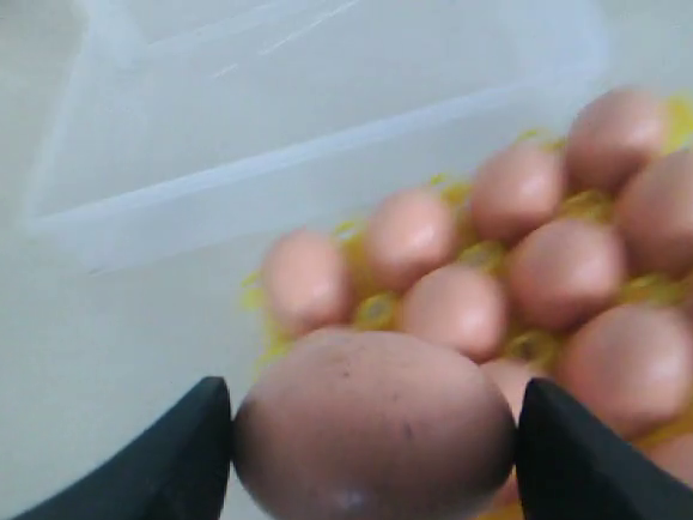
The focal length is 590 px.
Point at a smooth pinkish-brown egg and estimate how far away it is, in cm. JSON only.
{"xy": [411, 234], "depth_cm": 25.5}
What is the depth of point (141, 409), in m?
0.32
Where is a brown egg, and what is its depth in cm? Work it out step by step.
Location: (565, 270)
Edge pixels: (514, 301), (620, 242)
Apparent size = sqrt((620 - 514)**2 + (301 - 242)**2) = 121 px
True size ~ 5.0 cm
Distance from the camera = focal length * true size / apparent size = 590 * 5.0 / 121 = 24.4 cm
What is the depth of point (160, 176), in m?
0.42
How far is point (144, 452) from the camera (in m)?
0.09
